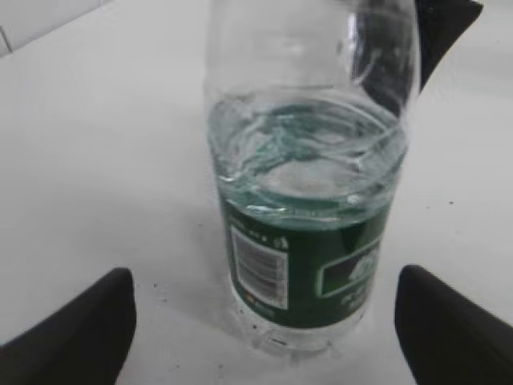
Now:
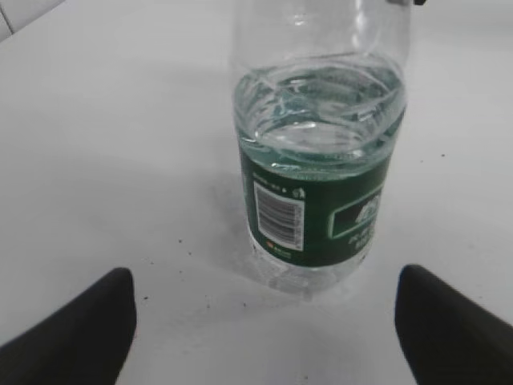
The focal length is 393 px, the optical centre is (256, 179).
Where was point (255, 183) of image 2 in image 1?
[232, 227]
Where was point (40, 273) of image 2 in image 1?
out of view
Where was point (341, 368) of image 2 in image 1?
out of view
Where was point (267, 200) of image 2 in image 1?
[245, 249]
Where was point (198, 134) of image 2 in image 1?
[189, 168]
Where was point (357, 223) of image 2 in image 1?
[350, 280]
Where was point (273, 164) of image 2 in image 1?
[252, 208]
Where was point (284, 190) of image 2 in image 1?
[264, 238]
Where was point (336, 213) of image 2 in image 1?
[325, 269]
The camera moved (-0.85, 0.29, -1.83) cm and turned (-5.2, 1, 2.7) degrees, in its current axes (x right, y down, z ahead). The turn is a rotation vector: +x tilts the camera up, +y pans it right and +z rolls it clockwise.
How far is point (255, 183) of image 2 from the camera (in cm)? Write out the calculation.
Match in image 1: (232, 227)
Lens distortion: small
With the camera's turn undone = (232, 227) rotated by (5.2, -1, -2.7) degrees = (227, 192)
Parallax in x = 227 − 255 = -28 px
Pixels from centre = 227 − 256 = -29 px
Depth = (focal length × move right − pixels from centre × move ahead) / parallax = (393 × (-0.85) − (-29) × (-1.83)) / (-28) = (-334.05 − 53.07) / (-28) = -387.12 / (-28) = 13.8 cm
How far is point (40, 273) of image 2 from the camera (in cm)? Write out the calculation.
Match in image 1: out of view, so can't triangulate
Depth by eye ≈ 20.2 cm
